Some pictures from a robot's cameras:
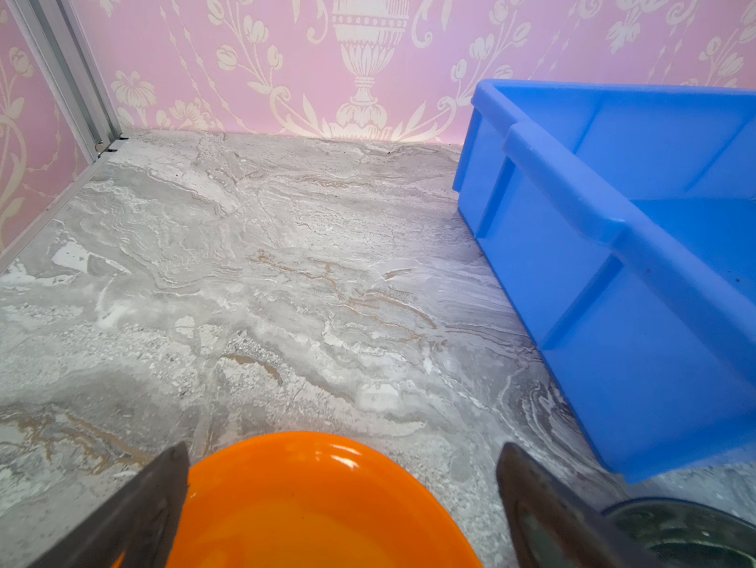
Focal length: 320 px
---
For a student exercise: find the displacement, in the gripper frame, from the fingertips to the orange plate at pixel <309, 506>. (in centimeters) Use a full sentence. Measured from the fingertips in the gripper frame, the orange plate at pixel <309, 506> lies 1.4 centimetres left, 5.0 centimetres down and 1.5 centimetres forward.
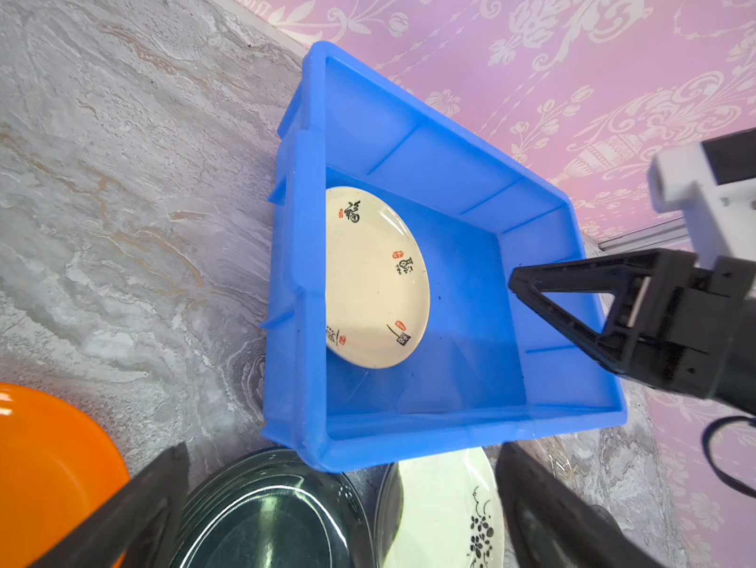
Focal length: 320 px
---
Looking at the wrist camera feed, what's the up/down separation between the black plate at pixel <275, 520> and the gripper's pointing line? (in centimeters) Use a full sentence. In the gripper's own frame, the black plate at pixel <275, 520>'s up/down displacement from the approach line is 13.1 centimetres down.
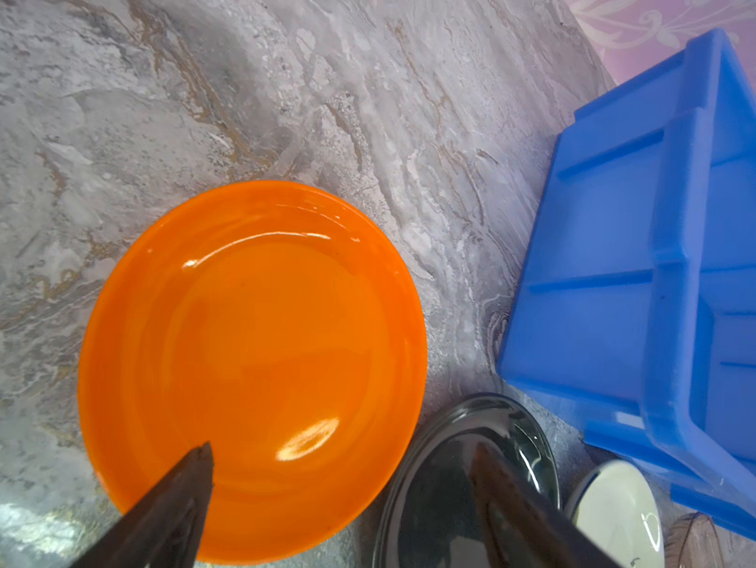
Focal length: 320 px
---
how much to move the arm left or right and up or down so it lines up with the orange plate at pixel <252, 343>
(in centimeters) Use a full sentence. To center the orange plate at pixel <252, 343> on the tool axis, the gripper moves 4.0 centimetres left and 0.1 centimetres up.
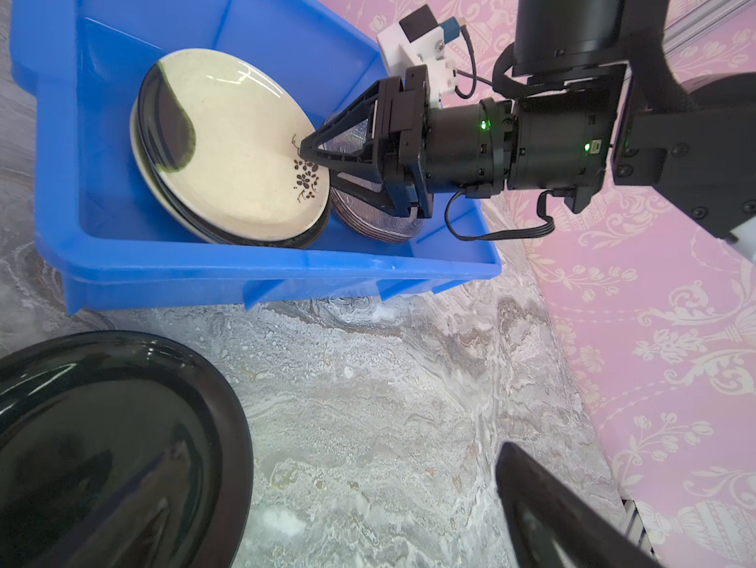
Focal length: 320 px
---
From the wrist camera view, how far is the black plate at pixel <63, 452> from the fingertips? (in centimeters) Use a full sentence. The straight-line distance between the gripper tips and the black plate at pixel <63, 452> is 14.8 centimetres.
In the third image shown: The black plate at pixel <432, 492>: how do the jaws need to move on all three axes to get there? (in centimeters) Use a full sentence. Measured from the fingertips in the gripper frame, the black plate at pixel <432, 492> lies 5.0 centimetres right, 9.1 centimetres down and 4.5 centimetres forward.
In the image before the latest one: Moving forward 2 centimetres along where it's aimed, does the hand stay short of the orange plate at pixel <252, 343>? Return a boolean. True
